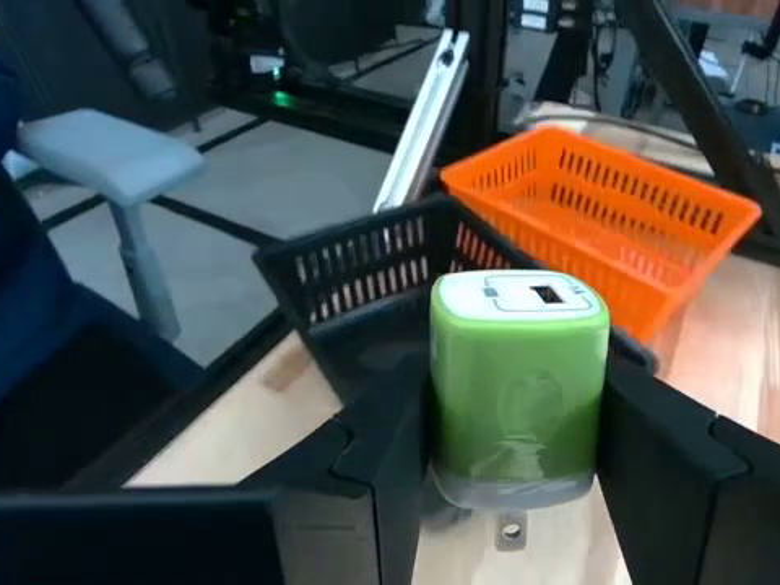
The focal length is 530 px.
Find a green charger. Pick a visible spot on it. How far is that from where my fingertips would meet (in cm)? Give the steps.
Where the fingertips would meet: at (520, 379), depth ≈ 10.9 cm
Green charger: at (519, 382), depth ≈ 8.3 cm
Ahead = object depth − fingertip depth = 8.3 − 10.9 = -2.6 cm
Right of the fingertips ≈ -0.3 cm
Down from the fingertips ≈ -0.4 cm
Distance = √(ahead² + right² + down²) = √((-2.6)² + (-0.3)² + (-0.4)²) = 2.6 cm
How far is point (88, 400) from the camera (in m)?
0.557
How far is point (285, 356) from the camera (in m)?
0.271
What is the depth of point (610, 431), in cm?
8.7
